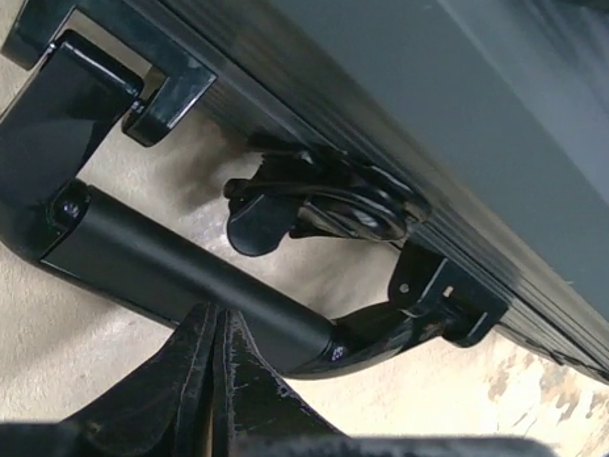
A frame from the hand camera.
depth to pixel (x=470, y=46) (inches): 3
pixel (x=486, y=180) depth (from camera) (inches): 4
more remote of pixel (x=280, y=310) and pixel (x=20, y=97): pixel (x=280, y=310)
